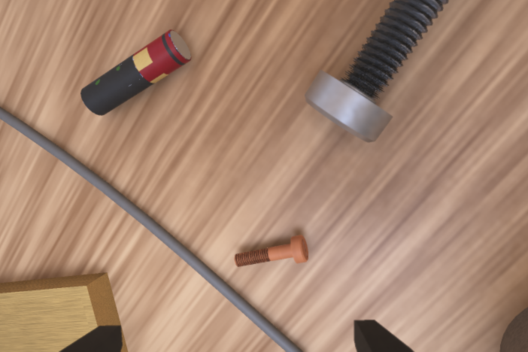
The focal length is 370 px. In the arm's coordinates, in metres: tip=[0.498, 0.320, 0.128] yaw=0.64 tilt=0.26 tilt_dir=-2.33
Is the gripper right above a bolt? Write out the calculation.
Bolt: pixel (276, 253)
Where the gripper would land: (280, 257)
Offset right in the image ≈ -0.002 m
Offset up in the image ≈ 0.003 m
Image right, in the arm's axes = (cos(yaw), sin(yaw)) = (cos(0.64), sin(0.64)) = (0.802, 0.597)
Image up, in the arm's axes = (-sin(yaw), cos(yaw)) = (-0.597, 0.802)
Move = offset right × image right + offset up × image up = -0.002 × (0.802, 0.597) + 0.003 × (-0.597, 0.802) = (-0.003, 0.001) m
Goal = tip + move = (0.498, 0.320) + (-0.003, 0.001) = (0.495, 0.321) m
Length of the move = √((-0.003)² + 0.001²) = 0.003 m
Lined up (within 0.02 m)? 0.003 < 0.02, so yes
